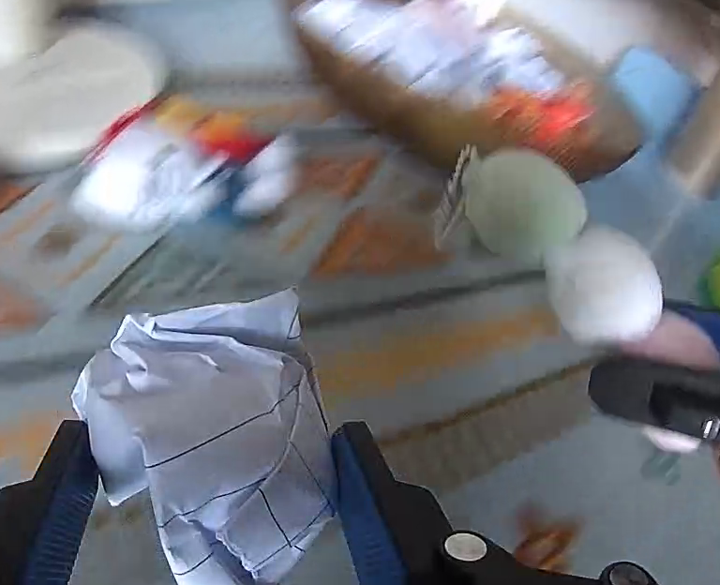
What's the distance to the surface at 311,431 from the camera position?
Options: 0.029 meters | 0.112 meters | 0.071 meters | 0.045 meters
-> 0.112 meters
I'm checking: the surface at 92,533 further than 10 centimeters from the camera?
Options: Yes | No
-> Yes
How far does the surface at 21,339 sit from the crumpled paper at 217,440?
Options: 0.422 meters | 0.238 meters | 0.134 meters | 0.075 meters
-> 0.134 meters
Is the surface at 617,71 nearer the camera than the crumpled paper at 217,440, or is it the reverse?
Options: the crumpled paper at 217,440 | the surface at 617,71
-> the crumpled paper at 217,440
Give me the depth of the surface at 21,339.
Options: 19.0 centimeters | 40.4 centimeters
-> 19.0 centimeters
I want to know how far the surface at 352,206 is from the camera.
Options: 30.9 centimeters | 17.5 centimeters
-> 30.9 centimeters
